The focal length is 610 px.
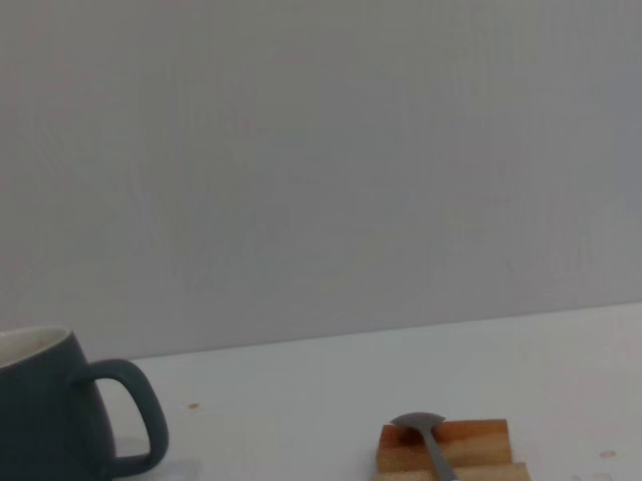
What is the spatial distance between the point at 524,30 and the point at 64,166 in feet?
1.236

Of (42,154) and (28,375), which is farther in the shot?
(42,154)

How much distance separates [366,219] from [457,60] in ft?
0.459

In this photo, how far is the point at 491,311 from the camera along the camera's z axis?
1.654ft

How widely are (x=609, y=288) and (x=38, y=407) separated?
0.420m

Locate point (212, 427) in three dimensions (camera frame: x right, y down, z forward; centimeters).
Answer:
(-7.3, 11.8, 38.6)

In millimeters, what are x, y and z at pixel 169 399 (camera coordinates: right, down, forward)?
(-115, 114, 443)

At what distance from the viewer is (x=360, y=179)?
486 mm

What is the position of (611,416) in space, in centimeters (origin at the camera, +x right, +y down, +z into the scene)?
(15.3, 9.4, 33.1)

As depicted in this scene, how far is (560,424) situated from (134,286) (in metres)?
0.361

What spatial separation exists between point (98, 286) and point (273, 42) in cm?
26.0

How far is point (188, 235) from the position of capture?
51.2 centimetres

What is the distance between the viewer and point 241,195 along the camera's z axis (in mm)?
497

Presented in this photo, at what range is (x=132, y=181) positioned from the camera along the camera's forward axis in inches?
19.82

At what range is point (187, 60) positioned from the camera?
0.468m

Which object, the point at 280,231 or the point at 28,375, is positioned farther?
the point at 280,231

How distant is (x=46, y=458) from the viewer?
0.291 m

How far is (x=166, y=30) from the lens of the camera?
0.463 m

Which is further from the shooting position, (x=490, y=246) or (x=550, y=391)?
(x=490, y=246)

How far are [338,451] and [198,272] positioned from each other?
23.8 cm

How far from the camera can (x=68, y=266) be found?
536 millimetres
